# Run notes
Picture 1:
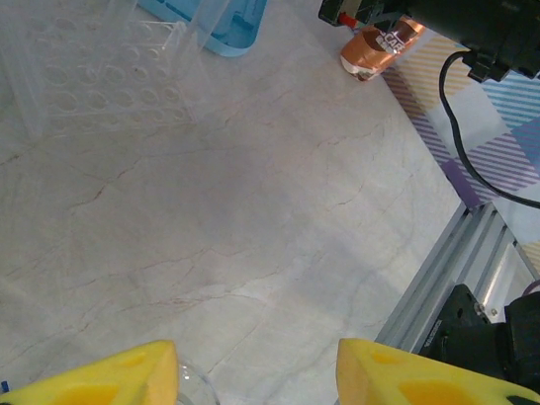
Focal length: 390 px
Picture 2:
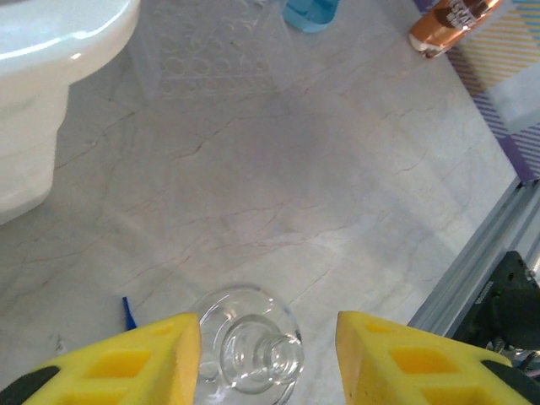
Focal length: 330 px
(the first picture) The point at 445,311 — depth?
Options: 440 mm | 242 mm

440 mm

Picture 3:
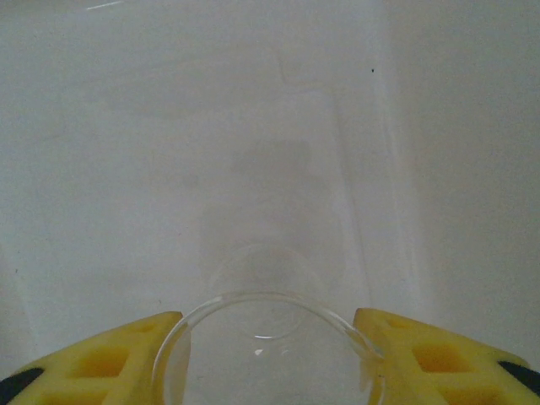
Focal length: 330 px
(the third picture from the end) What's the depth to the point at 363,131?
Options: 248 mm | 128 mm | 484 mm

484 mm

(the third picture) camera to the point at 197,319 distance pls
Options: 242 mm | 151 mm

151 mm

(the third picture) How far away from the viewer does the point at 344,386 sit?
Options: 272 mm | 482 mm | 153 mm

153 mm

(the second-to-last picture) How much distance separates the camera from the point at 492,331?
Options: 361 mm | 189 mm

361 mm

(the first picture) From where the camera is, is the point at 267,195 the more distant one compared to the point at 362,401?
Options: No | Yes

Yes

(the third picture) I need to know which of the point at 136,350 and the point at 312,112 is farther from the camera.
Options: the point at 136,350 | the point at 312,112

the point at 312,112

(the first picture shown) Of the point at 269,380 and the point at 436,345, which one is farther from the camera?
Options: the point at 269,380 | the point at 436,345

the point at 436,345

